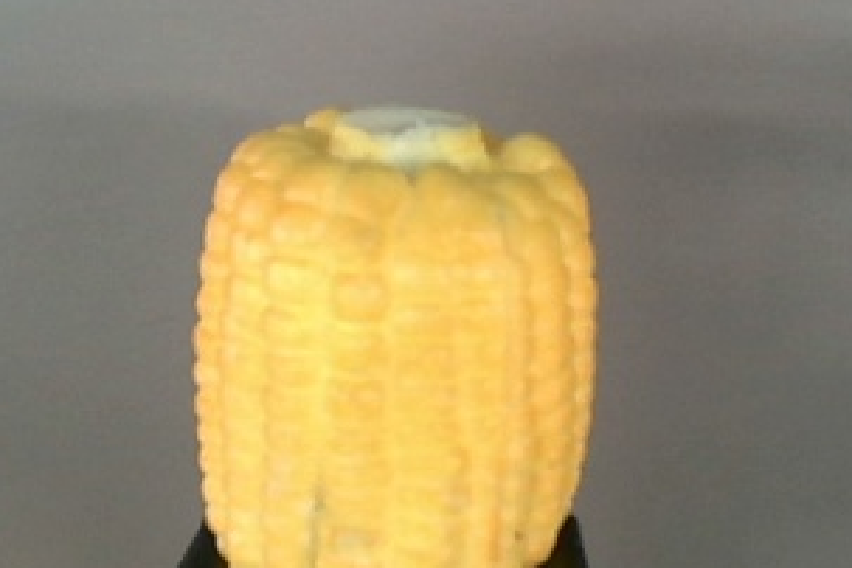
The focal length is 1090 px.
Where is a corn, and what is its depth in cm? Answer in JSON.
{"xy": [395, 276], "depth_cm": 11.1}
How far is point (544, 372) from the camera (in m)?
0.120
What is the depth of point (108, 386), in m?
0.262
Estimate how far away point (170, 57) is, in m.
0.244
